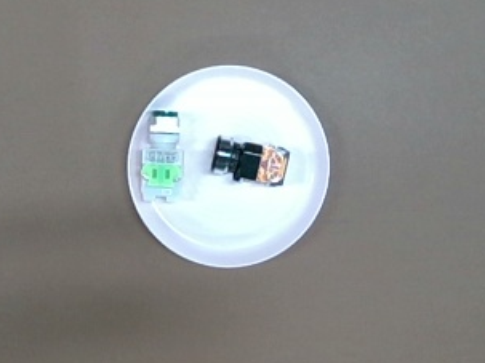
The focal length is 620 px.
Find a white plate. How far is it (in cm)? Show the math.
Pixel: (224, 223)
Opposite edges: (127, 166), (328, 166)
Apparent size = 328 - 127 = 201 px
Real size ≈ 18.7 cm
Distance = focal length · real size / apparent size = 620 · 18.7 / 201 = 57.7 cm
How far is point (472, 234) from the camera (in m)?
0.585
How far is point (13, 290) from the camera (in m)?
0.609
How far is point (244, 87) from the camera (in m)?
0.570
